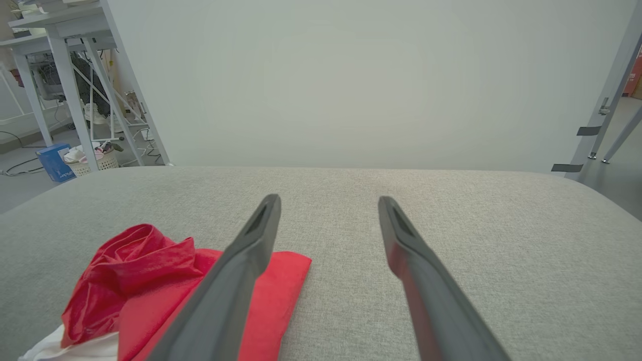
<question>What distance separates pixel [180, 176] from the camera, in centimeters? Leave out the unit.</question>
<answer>48.7</answer>
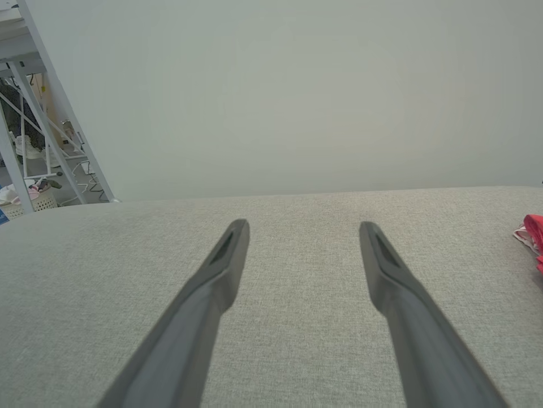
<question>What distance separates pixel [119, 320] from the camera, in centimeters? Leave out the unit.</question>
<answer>27.8</answer>
